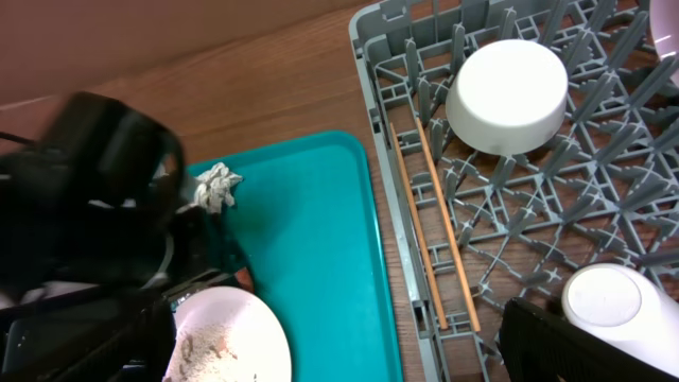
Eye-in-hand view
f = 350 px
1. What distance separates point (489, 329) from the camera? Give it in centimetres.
Roughly 33.9 cm.
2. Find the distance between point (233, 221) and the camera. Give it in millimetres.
Roughly 466 mm.
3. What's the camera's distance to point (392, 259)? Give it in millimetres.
Roughly 394 mm.
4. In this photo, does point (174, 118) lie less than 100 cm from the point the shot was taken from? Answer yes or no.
Yes.
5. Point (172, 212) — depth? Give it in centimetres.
Roughly 29.0 cm.
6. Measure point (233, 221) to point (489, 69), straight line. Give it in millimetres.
Roughly 355 mm.
